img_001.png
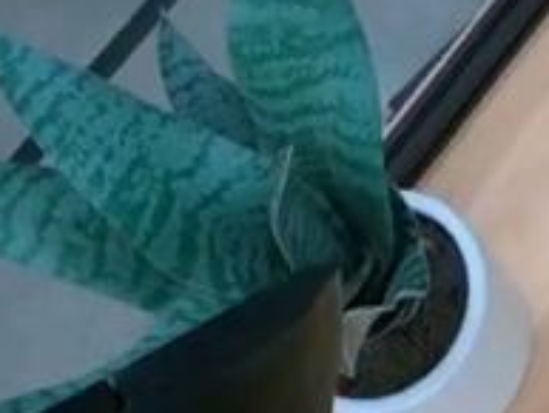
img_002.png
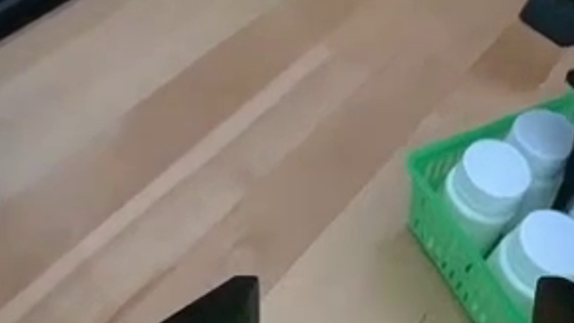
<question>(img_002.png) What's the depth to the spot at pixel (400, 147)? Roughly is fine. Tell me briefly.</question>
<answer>The camera is 417 mm from the spot at pixel (400, 147).</answer>
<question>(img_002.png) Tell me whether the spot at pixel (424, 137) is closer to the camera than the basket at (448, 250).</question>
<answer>no</answer>
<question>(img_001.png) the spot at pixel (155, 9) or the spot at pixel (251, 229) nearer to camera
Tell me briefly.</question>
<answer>The spot at pixel (251, 229) is closest.</answer>
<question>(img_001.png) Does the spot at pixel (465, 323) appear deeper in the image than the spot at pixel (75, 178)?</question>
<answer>yes</answer>
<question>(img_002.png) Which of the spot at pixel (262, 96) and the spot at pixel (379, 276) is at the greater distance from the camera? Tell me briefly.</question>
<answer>The spot at pixel (262, 96) is deeper.</answer>
